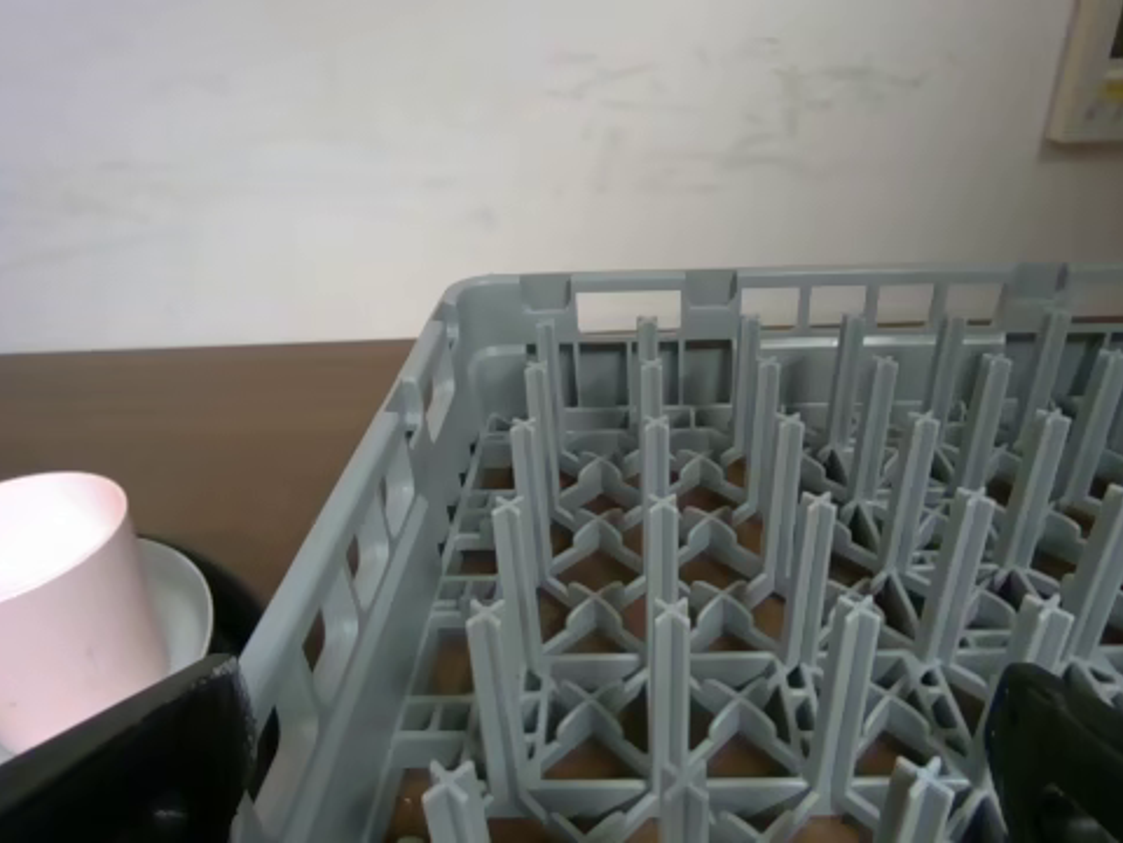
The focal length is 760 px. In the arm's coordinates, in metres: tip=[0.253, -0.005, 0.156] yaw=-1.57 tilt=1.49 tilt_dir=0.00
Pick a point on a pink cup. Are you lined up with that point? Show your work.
Pink cup: at (24, 633)
Where the gripper would land if it went straight down: below the image
Offset right in the image ~ -0.190 m
Offset up in the image ~ 0.109 m
Image right, in the arm's axes = (cos(yaw), sin(yaw)) = (cos(-1.57), sin(-1.57)) = (0.001, -1.000)
Image up, in the arm's axes = (-sin(yaw), cos(yaw)) = (1.000, 0.001)
Move = offset right * image right + offset up * image up = -0.190 * (0.001, -1.000) + 0.109 * (1.000, 0.001) = (0.109, 0.190) m
Target = tip + move = (0.253, -0.005) + (0.109, 0.190) = (0.362, 0.185) m
Length of the move = sqrt(0.109**2 + 0.190**2) = 0.219 m
Lined up (within 0.02 m)? 0.219 >= 0.02, so no
